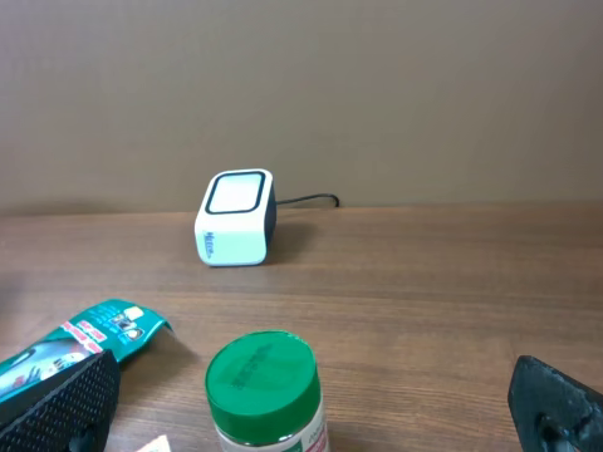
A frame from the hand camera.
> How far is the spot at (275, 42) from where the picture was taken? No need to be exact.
0.55 meters
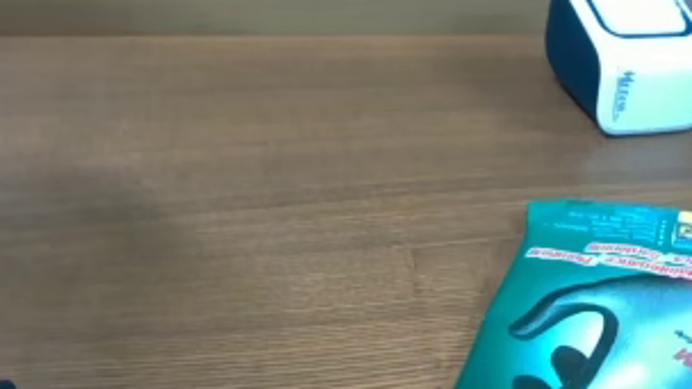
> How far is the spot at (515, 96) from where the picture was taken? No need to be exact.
0.53 meters
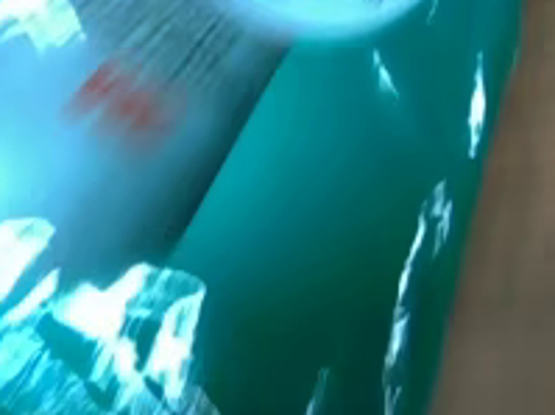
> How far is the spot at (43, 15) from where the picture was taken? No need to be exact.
0.13 meters
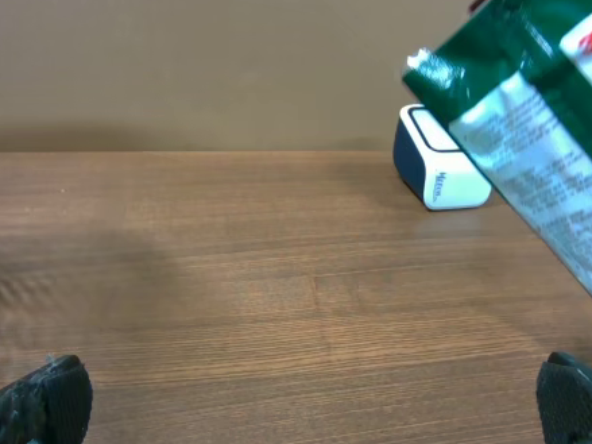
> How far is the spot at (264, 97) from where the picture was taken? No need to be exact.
0.58 meters
